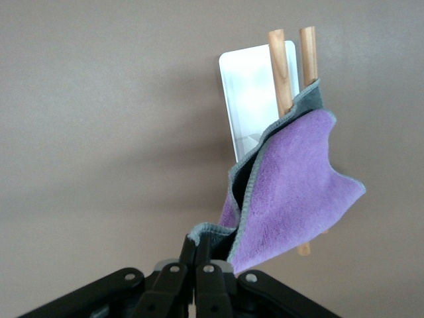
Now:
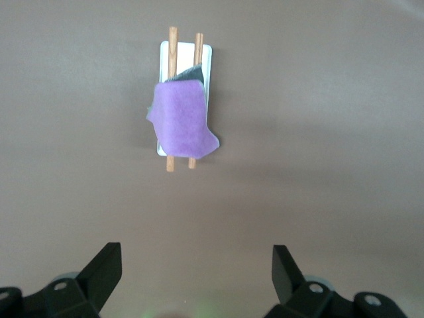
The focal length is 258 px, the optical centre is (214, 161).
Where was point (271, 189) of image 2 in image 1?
[401, 211]
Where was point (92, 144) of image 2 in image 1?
[153, 224]
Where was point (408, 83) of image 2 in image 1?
out of view
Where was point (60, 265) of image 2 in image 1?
out of view
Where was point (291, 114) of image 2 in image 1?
[416, 106]
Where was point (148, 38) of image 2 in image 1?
[197, 55]
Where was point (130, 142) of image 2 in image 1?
[203, 207]
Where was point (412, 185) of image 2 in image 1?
out of view
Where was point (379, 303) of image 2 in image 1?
on the gripper
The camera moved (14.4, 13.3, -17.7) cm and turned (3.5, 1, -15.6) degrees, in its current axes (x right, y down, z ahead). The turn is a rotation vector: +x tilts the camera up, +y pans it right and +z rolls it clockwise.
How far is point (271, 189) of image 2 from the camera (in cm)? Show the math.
Same point in image 1: (401, 211)
Lens distortion: small
Corrected for the turn = (401, 211) rotated by (-3.5, -1, 15.6) degrees = (375, 275)
Shift in x = 375 - 271 = 104 px
Pixels from centre = 375 - 214 = 161 px
Depth = (focal length * move right - pixels from centre * move ahead) / shift = (258 * 14.4 - 161 * (-17.7)) / 104 = (3715.2 - (-2849.7)) / 104 = 6564.9 / 104 = 63.1 cm
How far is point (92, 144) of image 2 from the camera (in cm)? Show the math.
Same point in image 1: (153, 224)
Lens distortion: small
Corrected for the turn = (153, 224) rotated by (-3.5, -1, 15.6) degrees = (130, 221)
Shift in y = 221 - 144 = 77 px
Pixels from centre = 221 - 161 = 60 px
Depth = (focal length * move down - pixels from centre * move ahead) / shift = (258 * 13.3 - 60 * (-17.7)) / 77 = (3431.4 - (-1062)) / 77 = 4493.4 / 77 = 58.4 cm
